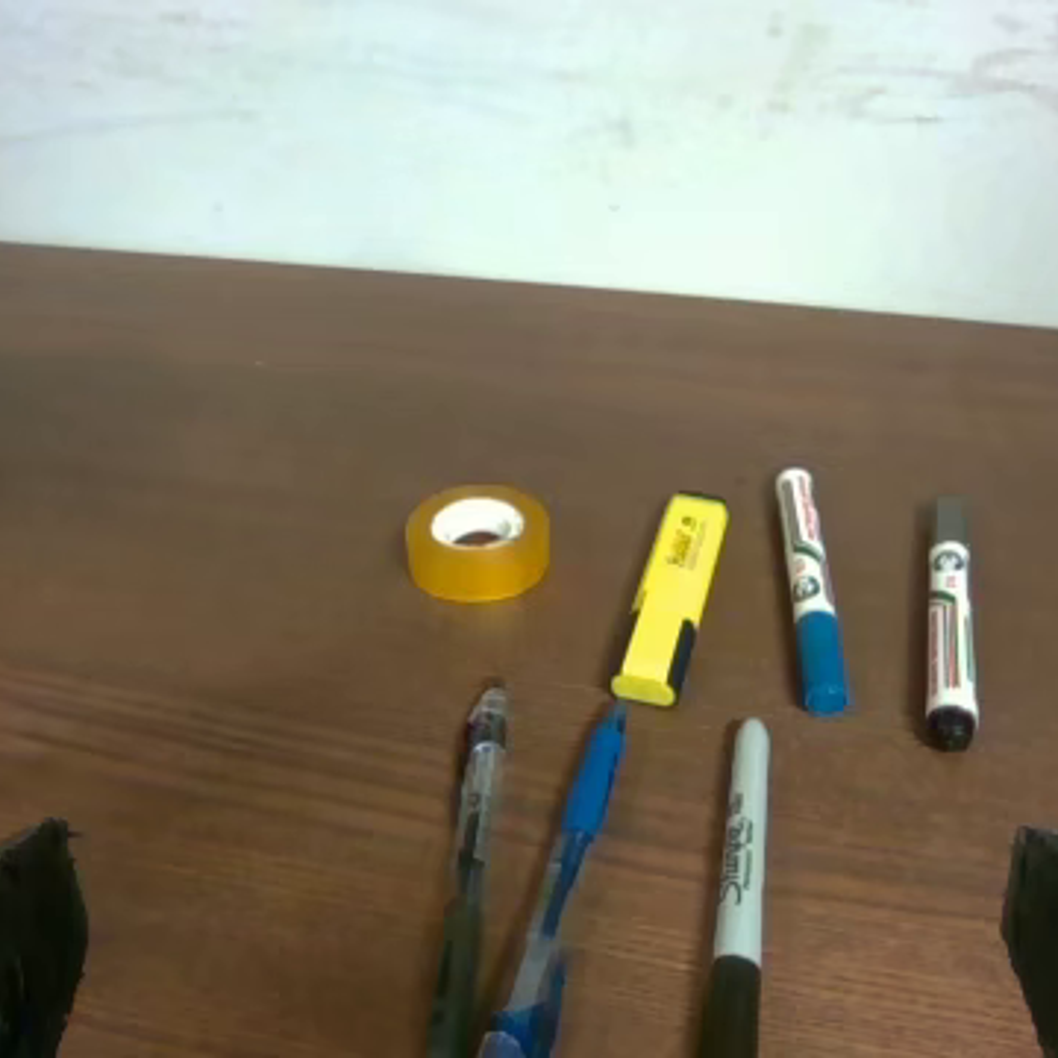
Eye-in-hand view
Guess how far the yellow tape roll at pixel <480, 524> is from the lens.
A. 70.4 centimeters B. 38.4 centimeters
B
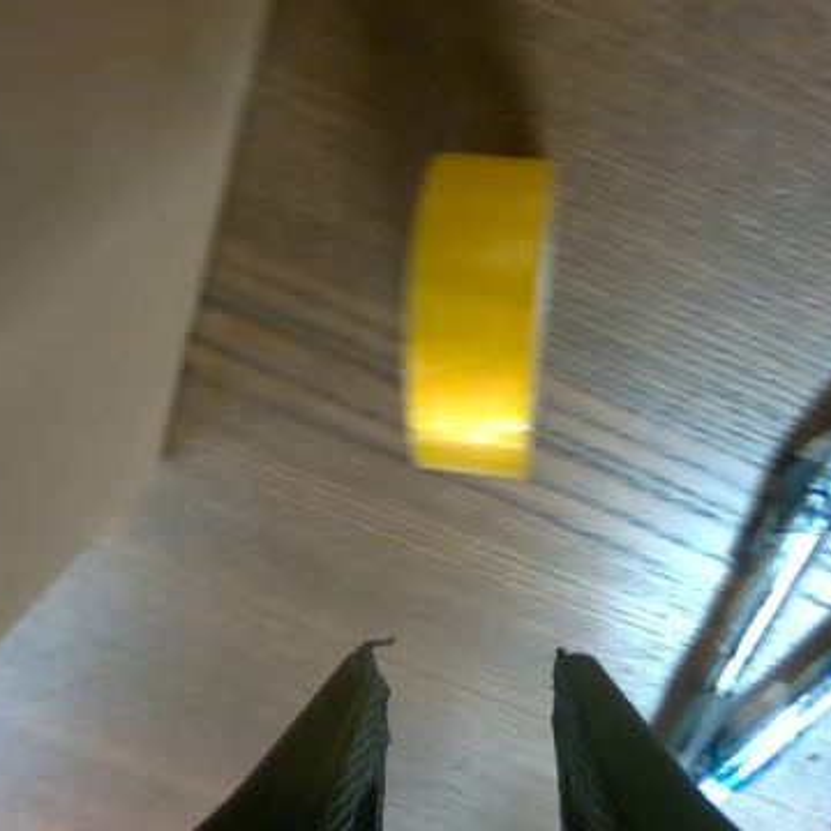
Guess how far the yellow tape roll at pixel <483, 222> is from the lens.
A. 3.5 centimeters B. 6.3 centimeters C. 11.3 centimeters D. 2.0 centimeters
C
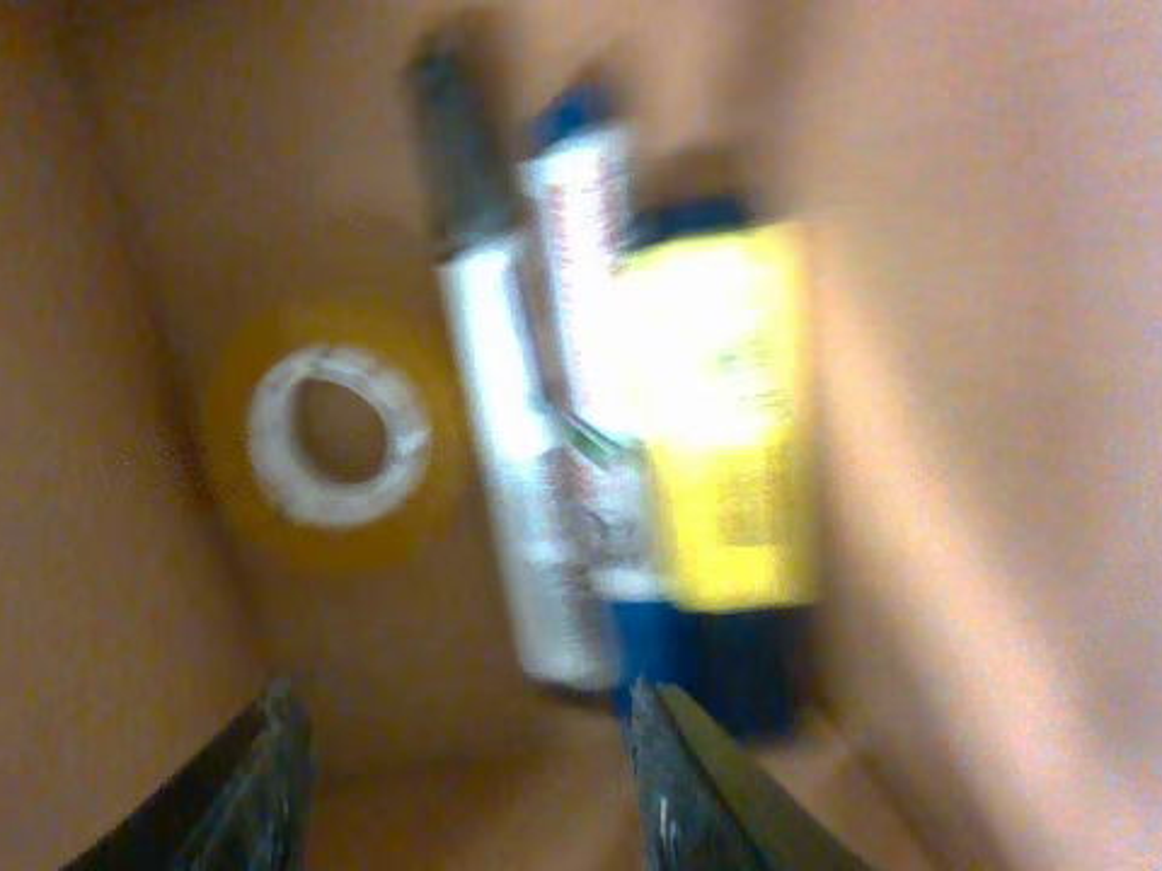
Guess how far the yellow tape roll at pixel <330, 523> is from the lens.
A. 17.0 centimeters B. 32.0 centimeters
A
